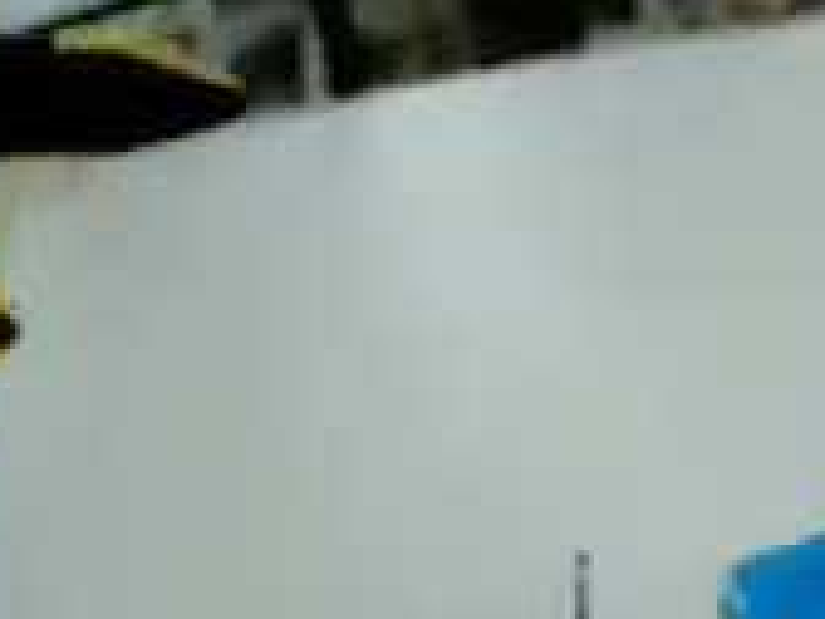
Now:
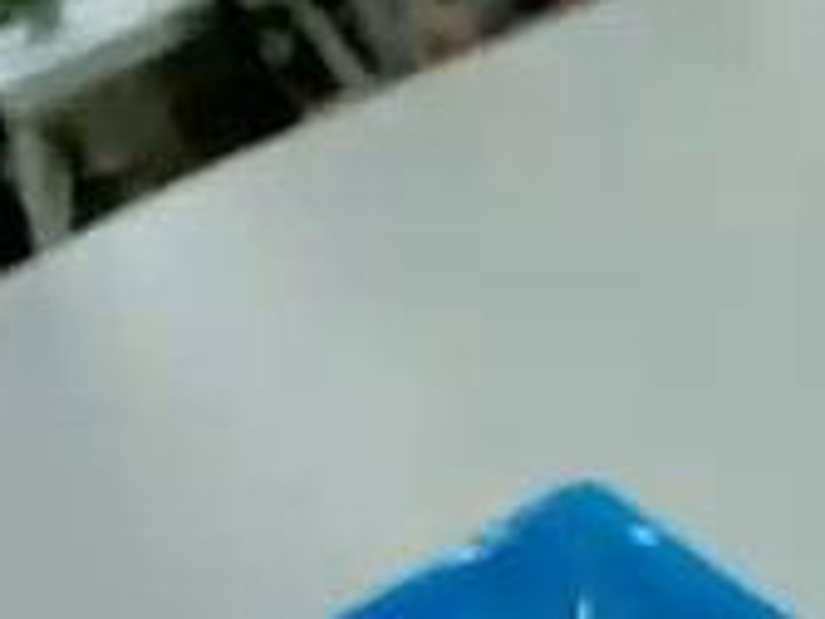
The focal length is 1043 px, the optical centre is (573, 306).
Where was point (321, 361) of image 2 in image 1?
[737, 264]
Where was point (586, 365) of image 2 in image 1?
out of view
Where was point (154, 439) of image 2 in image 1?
[559, 293]
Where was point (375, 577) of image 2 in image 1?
[819, 479]
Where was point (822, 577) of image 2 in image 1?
out of view
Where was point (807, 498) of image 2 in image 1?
out of view
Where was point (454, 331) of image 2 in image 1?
out of view
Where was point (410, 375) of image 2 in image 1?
out of view
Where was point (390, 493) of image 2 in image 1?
out of view
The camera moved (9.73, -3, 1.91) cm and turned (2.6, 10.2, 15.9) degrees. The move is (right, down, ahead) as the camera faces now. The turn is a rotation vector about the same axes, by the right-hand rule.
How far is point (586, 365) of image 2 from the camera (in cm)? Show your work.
In image 1: out of view, so can't triangulate
Estimated depth ~ 39.7 cm
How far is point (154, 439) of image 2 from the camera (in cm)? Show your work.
In image 1: (559, 293)
Lens distortion: too large to triangulate
Estimated depth ~ 42.1 cm
